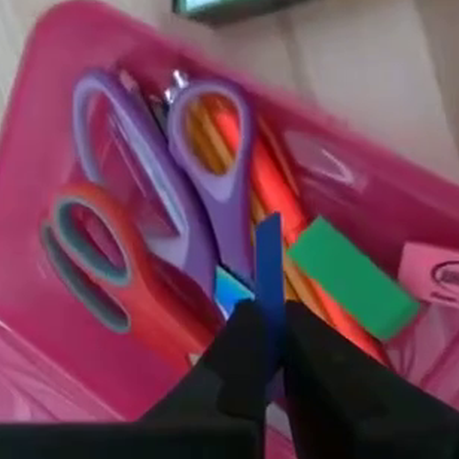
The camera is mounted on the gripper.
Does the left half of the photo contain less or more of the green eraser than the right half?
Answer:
less
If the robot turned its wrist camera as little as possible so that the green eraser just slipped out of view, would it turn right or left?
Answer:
left
